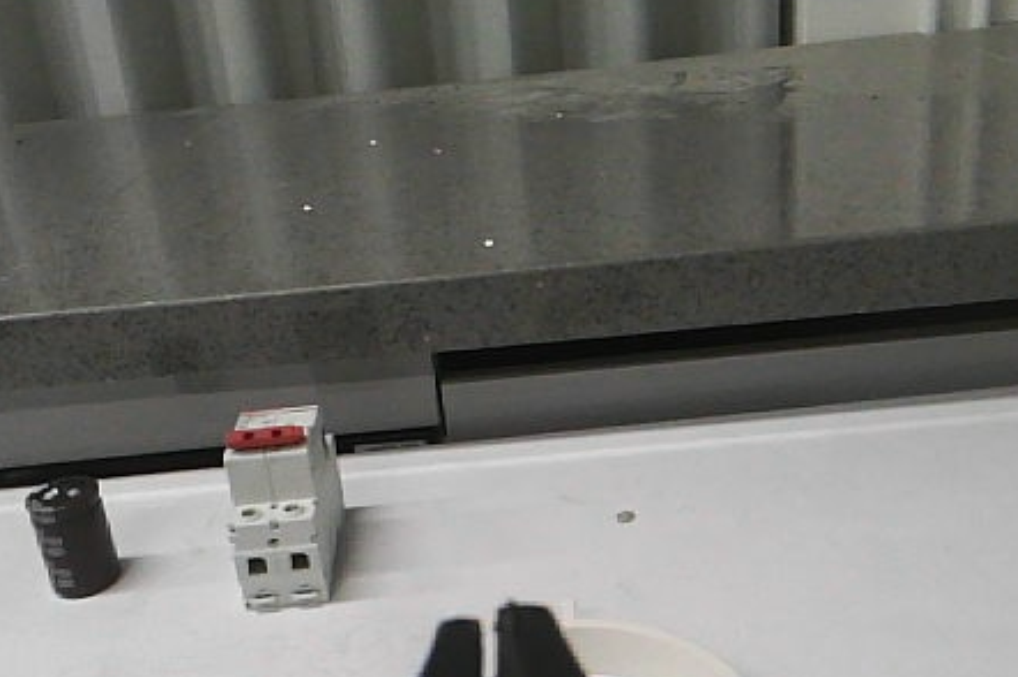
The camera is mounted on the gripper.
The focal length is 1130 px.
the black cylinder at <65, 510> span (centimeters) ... 5.2
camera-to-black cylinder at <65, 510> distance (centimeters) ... 48.4
